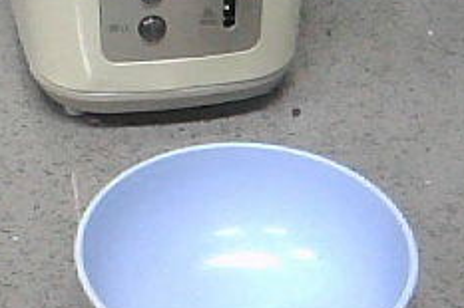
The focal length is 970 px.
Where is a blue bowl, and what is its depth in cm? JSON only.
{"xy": [249, 271], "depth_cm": 43.7}
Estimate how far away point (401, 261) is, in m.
0.38
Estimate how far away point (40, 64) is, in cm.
51.4
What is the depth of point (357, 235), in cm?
41.4
